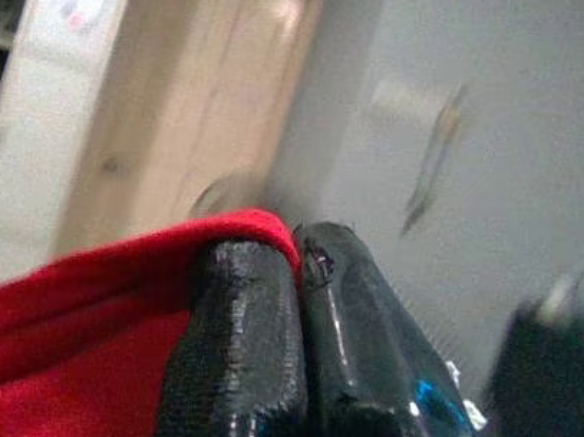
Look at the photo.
Query: Camera-to-spot at (154, 268) range in cm?
Result: Somewhere near 8.9 centimeters.
Query: Find the depth of the spot at (152, 252). (Unit: cm)
Result: 8.8 centimeters, roughly.
Query: Give the depth of the spot at (335, 318) relative to the camera. (Unit: cm)
Result: 7.0 centimeters.
Query: How far into the scene is the spot at (9, 300), counting from the camera in cm?
Result: It's roughly 9.6 centimeters from the lens.
Query: From where this photo was taken, how far away is the spot at (42, 434) in cm?
Result: 9.2 centimeters.
Query: does the spot at (372, 290) exceed 6 centimeters in distance from the camera
Reply YES or NO.
Result: YES.
Query: Checking: how far is the spot at (148, 271) from my camera right now in cm?
Result: It's about 9.0 centimeters away.
Query: The spot at (335, 318) is how far from the spot at (148, 271) in cm?
Result: It's about 3.4 centimeters.
